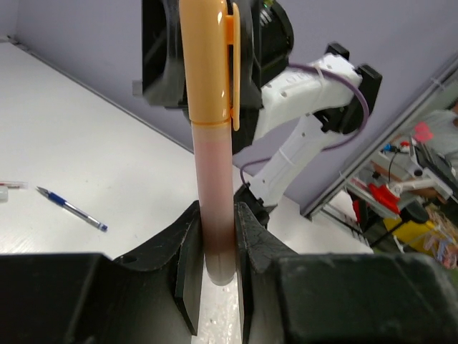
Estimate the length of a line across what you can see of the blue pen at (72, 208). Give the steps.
Actual size: about 14.0 cm
Edges: (36, 187), (107, 230)
Size in the image = sqrt((107 - 36)^2 + (230 - 187)^2) = 83 px
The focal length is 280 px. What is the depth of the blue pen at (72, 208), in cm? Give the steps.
Distance from the camera = focal length * actual size / size in the image = 280 * 14.0 / 83 = 47.2 cm
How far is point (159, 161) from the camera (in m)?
0.727
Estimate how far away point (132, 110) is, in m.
0.861
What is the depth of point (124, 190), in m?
0.591
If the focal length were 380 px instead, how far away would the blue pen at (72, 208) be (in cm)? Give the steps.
Distance from the camera = focal length * actual size / size in the image = 380 * 14.0 / 83 = 64.1 cm
